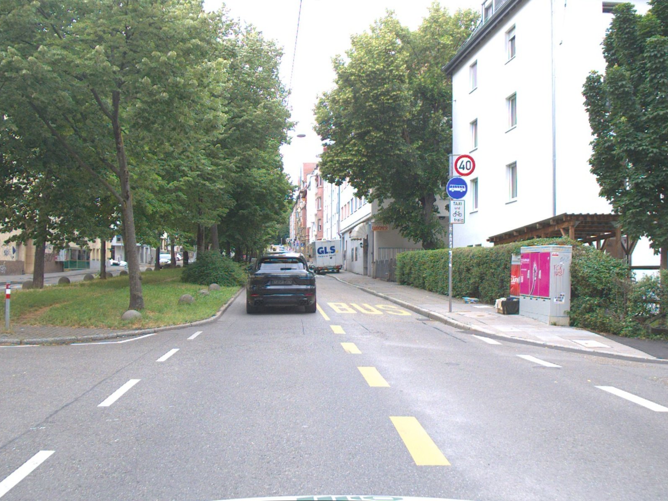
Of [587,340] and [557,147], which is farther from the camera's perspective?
[557,147]

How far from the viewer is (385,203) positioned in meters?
46.5

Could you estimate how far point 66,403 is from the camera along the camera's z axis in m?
6.81

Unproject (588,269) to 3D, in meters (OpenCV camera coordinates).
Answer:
(5.70, 0.39, 15.26)

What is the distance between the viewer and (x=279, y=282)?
58.6ft

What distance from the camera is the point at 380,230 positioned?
46.9m

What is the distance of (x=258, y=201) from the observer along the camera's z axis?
4949cm

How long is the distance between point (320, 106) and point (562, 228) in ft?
75.0

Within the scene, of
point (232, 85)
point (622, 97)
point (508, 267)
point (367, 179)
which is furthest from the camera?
point (367, 179)

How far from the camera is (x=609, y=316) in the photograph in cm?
1494

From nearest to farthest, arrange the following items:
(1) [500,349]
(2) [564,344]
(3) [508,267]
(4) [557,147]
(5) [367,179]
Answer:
(1) [500,349]
(2) [564,344]
(3) [508,267]
(4) [557,147]
(5) [367,179]

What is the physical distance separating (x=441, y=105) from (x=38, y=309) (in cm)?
2925

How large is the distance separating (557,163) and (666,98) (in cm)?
1010

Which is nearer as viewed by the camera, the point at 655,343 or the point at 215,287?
the point at 655,343

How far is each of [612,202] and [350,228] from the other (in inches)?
1685

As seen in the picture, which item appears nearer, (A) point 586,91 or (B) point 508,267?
(A) point 586,91

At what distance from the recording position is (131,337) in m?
13.7

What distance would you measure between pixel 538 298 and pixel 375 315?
4607 millimetres

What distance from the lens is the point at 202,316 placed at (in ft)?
53.5

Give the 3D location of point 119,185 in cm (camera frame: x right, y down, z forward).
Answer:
(-566, -162, 1764)

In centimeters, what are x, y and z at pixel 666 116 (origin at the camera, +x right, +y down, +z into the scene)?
(725, -278, 1492)

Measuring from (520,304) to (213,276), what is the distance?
1548cm

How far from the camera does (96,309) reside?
15.9 metres
